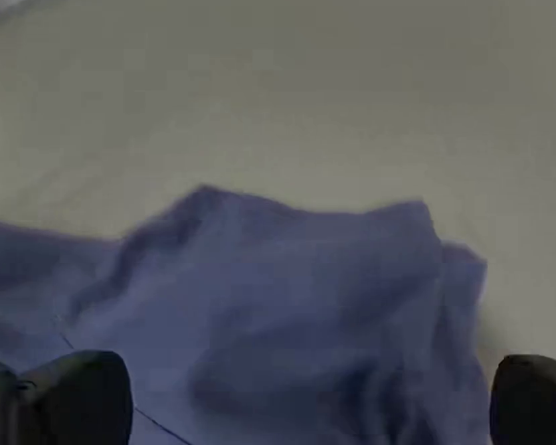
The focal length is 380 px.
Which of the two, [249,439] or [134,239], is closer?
[249,439]

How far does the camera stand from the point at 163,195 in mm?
290

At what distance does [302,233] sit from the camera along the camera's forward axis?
0.781ft

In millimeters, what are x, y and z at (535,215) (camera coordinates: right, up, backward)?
(176, 1, -222)

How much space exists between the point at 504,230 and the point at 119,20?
27.40 inches

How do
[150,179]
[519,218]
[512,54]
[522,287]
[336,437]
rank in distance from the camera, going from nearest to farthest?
[336,437] < [522,287] < [519,218] < [150,179] < [512,54]

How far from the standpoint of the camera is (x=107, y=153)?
0.335 m

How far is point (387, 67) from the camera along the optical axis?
34.8 cm

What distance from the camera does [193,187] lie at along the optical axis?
0.285m

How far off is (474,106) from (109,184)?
325 millimetres

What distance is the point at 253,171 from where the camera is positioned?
28.8 centimetres

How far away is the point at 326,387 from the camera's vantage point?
0.600 ft

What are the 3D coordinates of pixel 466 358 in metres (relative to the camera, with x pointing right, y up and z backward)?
(0.097, -0.075, -0.178)

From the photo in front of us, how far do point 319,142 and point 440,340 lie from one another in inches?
7.00

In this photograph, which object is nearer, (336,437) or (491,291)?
(336,437)

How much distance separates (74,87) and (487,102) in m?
0.490

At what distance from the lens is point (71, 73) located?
1.563 feet

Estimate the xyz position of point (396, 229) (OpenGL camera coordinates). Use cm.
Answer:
(7.2, -0.5, -22.4)

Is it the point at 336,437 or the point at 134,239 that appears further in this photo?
the point at 134,239

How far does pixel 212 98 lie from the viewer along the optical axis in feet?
1.185

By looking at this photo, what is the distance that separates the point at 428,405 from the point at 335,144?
200 mm

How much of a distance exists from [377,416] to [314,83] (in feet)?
0.955

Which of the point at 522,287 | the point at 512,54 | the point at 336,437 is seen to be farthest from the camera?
the point at 512,54
